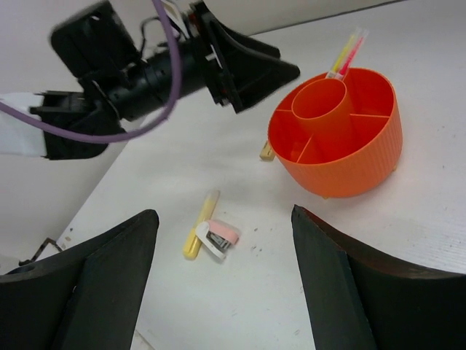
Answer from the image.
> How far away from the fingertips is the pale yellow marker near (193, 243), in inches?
Approximately 12.2 in
